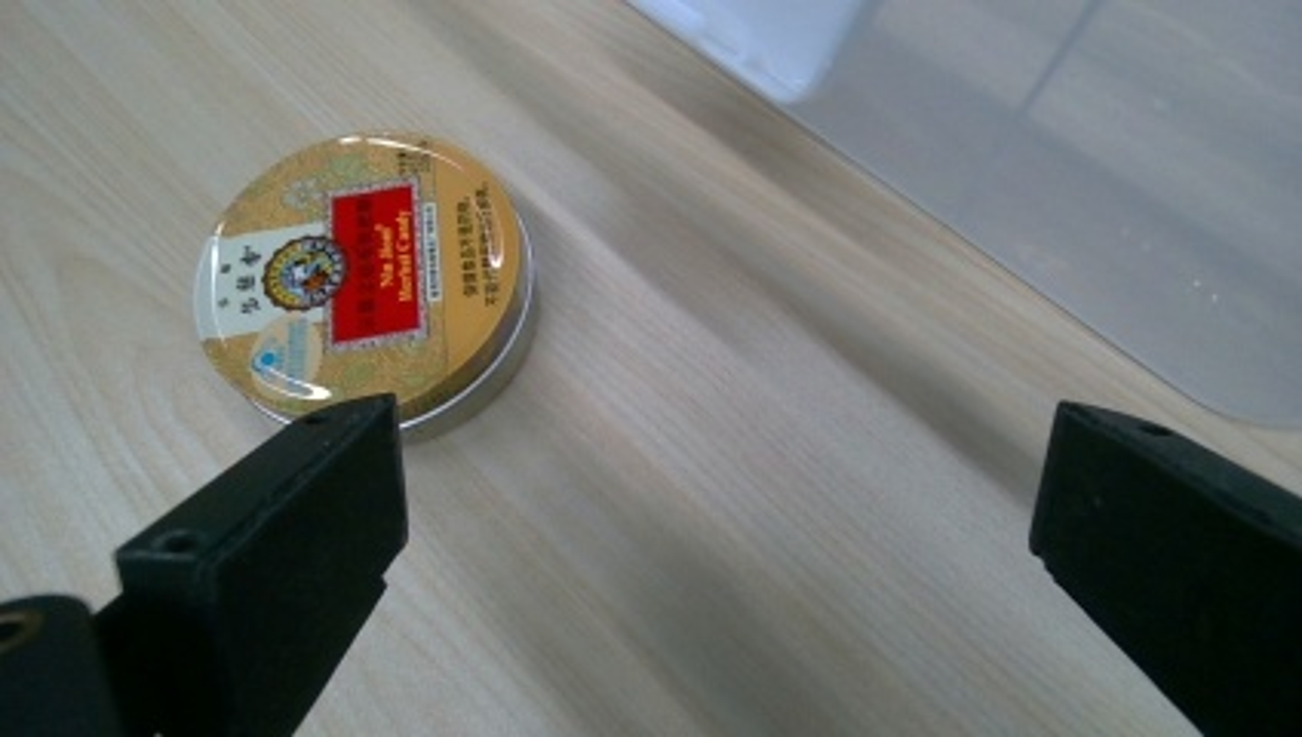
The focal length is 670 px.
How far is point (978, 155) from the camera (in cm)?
17.6
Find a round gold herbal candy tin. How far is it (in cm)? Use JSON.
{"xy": [363, 284], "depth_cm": 13.9}
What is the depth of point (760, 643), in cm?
13.5
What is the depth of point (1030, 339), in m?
0.157
